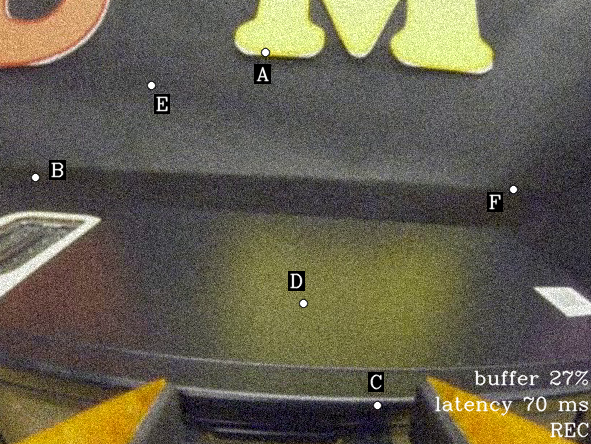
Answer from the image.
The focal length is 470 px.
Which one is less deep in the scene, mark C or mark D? mark C
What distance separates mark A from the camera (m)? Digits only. 0.529
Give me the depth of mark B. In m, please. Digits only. 0.530
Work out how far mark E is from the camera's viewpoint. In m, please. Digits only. 0.525
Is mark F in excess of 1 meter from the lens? Nope
